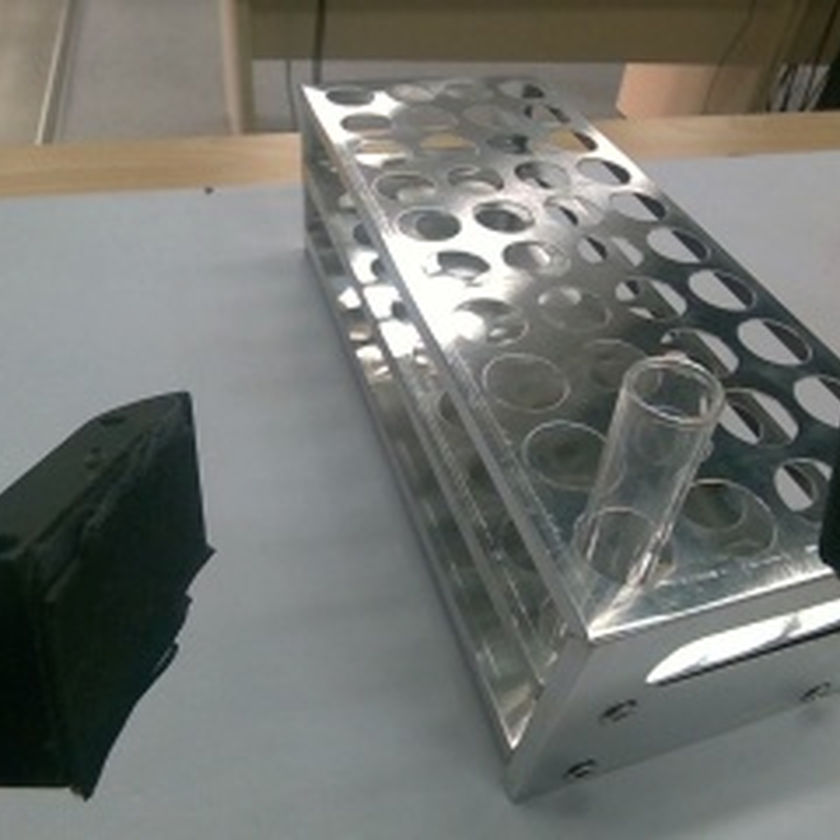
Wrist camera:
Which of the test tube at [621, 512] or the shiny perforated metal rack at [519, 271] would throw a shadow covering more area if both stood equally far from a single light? The shiny perforated metal rack.
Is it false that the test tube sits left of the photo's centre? Yes.
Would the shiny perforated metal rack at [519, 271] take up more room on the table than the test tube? Yes.
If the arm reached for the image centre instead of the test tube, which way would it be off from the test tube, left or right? Left.
